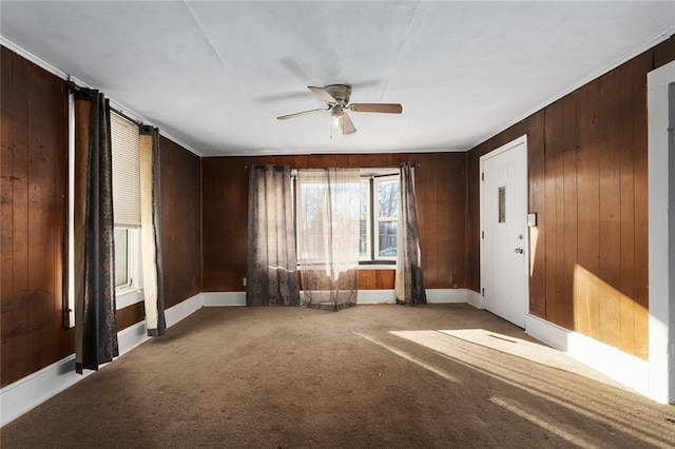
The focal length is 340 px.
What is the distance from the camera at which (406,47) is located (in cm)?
229

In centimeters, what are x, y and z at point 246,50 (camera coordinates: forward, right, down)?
(229, -62, -119)

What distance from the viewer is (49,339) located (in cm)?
244

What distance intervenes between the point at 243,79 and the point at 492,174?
3.40 metres

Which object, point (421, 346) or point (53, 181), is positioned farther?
point (421, 346)

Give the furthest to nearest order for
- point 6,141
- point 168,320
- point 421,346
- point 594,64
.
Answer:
point 168,320, point 421,346, point 594,64, point 6,141

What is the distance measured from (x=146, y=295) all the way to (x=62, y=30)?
8.18 ft

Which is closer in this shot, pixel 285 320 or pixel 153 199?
pixel 153 199

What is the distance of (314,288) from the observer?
511cm

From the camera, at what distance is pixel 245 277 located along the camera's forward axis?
5.31m

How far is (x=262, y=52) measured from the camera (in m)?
2.32

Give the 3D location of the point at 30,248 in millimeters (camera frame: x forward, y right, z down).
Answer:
(2303, -2107, 163)

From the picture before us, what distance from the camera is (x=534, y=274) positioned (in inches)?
142

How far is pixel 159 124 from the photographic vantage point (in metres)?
3.89

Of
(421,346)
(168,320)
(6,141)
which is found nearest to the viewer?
(6,141)

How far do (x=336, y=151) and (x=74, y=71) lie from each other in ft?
10.9

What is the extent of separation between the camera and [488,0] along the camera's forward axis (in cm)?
182

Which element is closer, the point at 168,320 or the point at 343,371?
the point at 343,371

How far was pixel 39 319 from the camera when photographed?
237 cm

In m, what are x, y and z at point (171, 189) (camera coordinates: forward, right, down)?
(4.38, -2.16, -0.46)

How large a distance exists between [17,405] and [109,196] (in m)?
1.55

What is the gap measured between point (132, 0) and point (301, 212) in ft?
11.9

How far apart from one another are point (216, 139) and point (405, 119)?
2.51m
